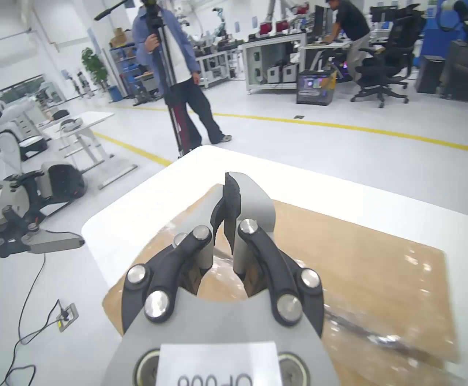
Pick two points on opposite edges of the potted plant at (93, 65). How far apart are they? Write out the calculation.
Actual span ≈ 119.7 cm
Opposite edges: (84, 49), (107, 87)
Span in the image = √((107 - 84)² + (87 - 49)²) = 44 px
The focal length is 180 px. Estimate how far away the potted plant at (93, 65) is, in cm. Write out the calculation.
Distance from the camera = focal length · actual span / span in the image = 180 · 119.7 / 44 = 489.7 cm
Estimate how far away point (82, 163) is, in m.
2.427
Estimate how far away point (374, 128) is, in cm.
168.5
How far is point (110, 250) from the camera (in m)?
0.468
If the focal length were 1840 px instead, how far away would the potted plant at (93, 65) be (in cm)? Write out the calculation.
Distance from the camera = focal length · actual span / span in the image = 1840 · 119.7 / 44 = 5005.6 cm
